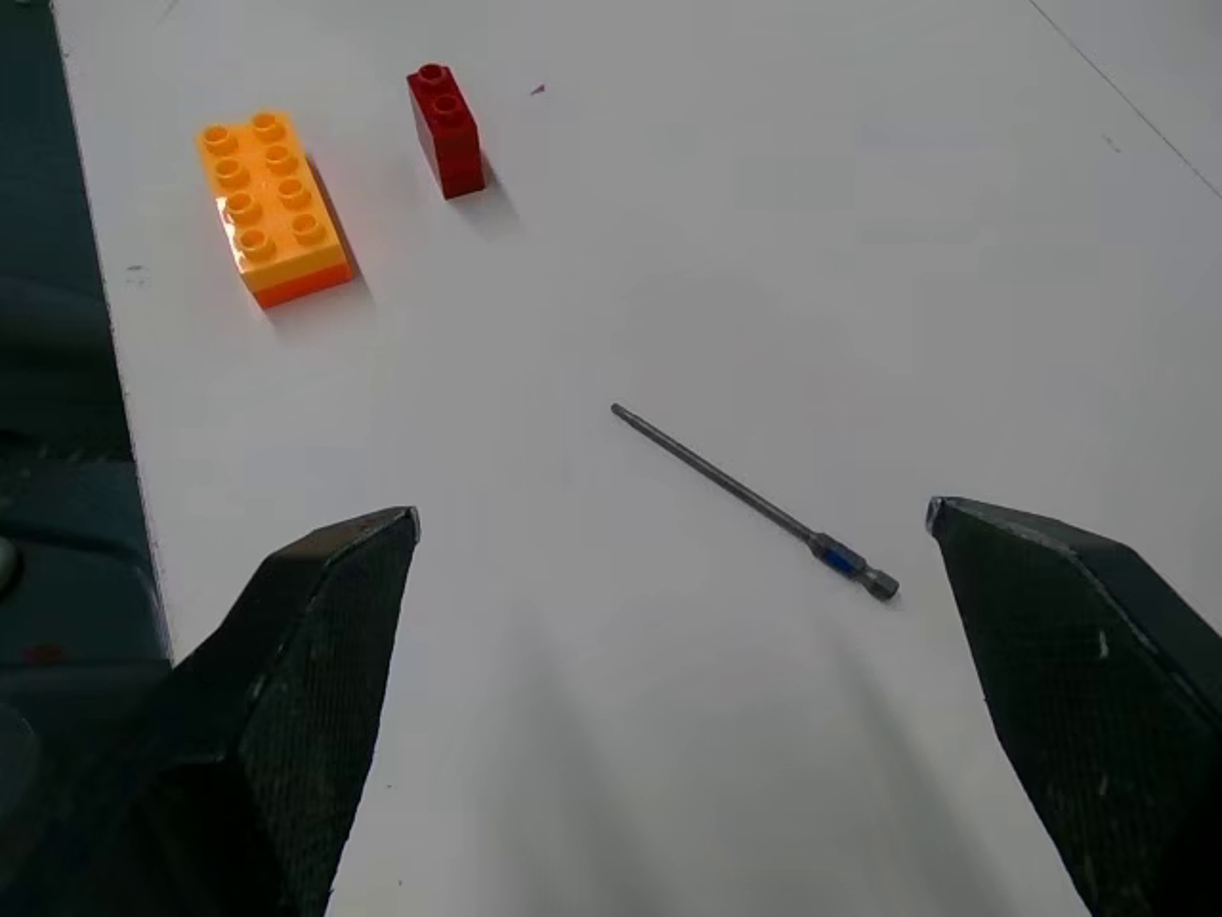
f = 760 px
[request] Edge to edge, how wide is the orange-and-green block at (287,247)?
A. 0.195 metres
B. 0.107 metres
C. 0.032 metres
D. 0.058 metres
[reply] C
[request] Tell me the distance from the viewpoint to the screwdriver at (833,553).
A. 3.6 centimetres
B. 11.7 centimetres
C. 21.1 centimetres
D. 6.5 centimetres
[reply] C
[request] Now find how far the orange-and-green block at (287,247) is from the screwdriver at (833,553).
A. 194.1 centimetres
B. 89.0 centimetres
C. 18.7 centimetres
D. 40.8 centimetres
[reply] C
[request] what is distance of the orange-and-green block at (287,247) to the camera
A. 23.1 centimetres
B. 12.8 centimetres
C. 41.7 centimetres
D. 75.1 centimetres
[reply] A
